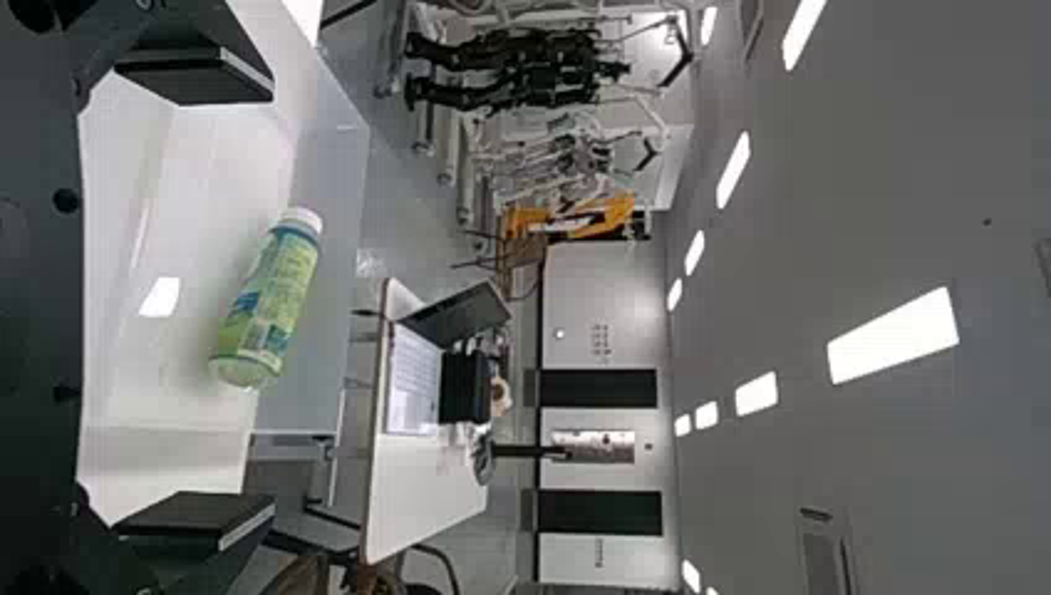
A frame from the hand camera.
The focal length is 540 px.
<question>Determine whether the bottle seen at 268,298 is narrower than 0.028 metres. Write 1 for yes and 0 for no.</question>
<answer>0</answer>
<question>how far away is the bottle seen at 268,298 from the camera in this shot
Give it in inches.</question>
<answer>17.9 inches</answer>
